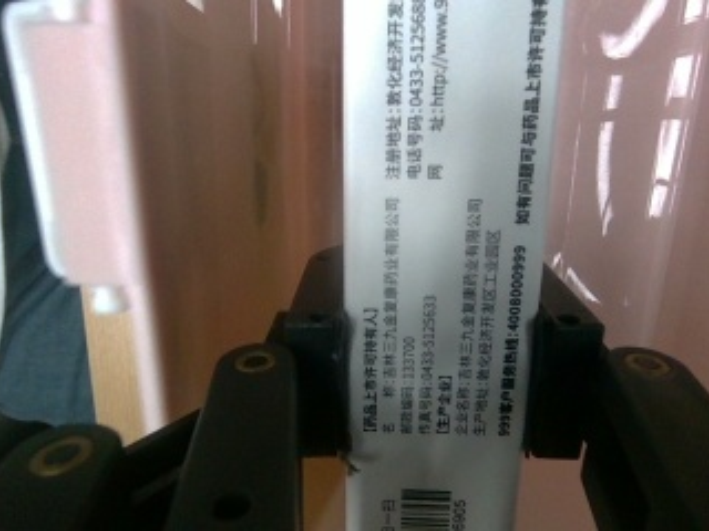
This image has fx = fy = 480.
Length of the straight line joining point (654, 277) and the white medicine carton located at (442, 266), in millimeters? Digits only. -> 161
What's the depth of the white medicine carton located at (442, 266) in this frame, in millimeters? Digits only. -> 63
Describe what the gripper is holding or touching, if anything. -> The gripper is holding a white box printed with Chinese text and a barcode.
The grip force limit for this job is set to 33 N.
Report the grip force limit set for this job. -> 33 N
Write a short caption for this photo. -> Wrist view of printed packaging at a pink bin
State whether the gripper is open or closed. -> Partly open, around an object
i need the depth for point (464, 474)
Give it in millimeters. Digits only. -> 71
